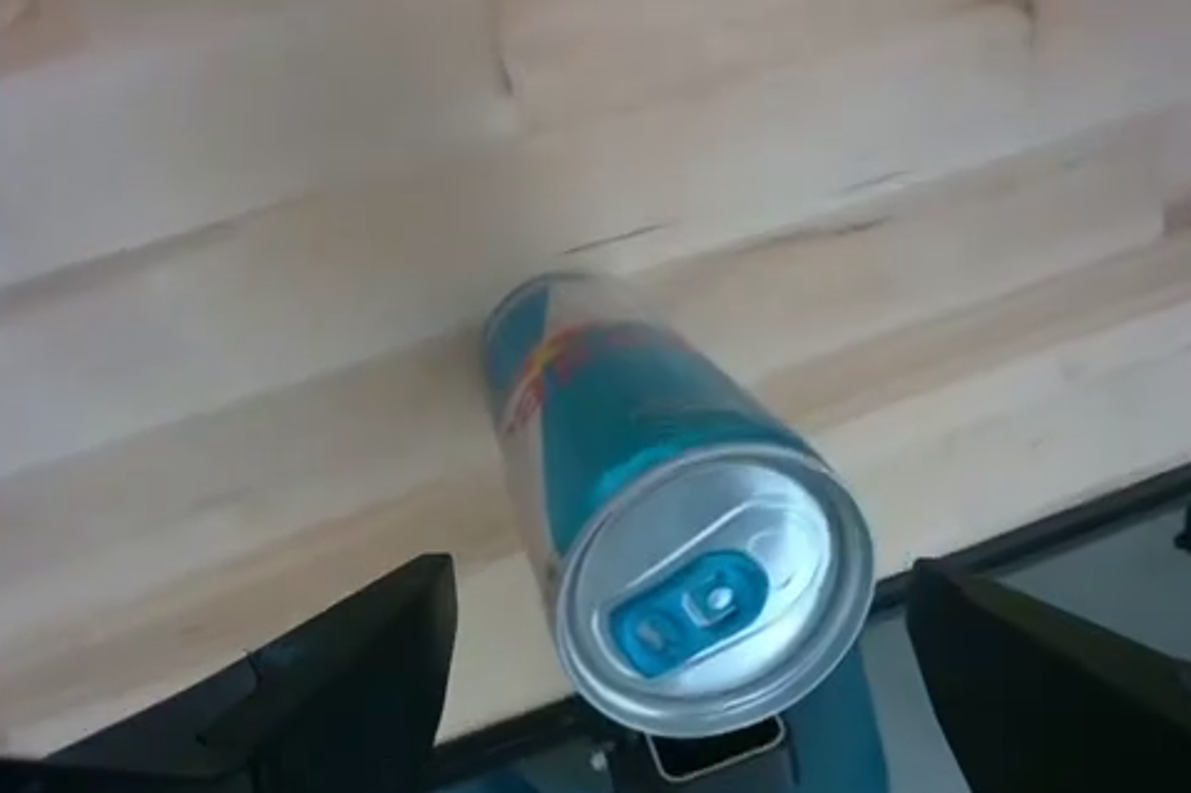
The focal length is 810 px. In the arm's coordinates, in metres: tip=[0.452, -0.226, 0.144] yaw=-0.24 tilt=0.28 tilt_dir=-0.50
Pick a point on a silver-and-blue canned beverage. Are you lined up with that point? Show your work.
Silver-and-blue canned beverage: pixel (677, 543)
Going straight down, the gripper lands at: (662, 553)
Gap right in the image ≈ 0.002 m
Gap up in the image ≈ 0.000 m
Image right, in the arm's axes = (cos(yaw), sin(yaw)) = (cos(-0.24), sin(-0.24)) = (0.971, -0.238)
Image up, in the arm's axes = (-sin(yaw), cos(yaw)) = (0.238, 0.971)
Move = gap right × image right + gap up × image up = 0.002 × (0.971, -0.238) + 0.000 × (0.238, 0.971) = (0.002, 0.000) m
New position = tip + move = (0.452, -0.226) + (0.002, 0.000) = (0.454, -0.226) m
Length of the move = √(0.002² + 0.000²) = 0.002 m
Lined up (within 0.02 m)? 0.002 < 0.02, so yes
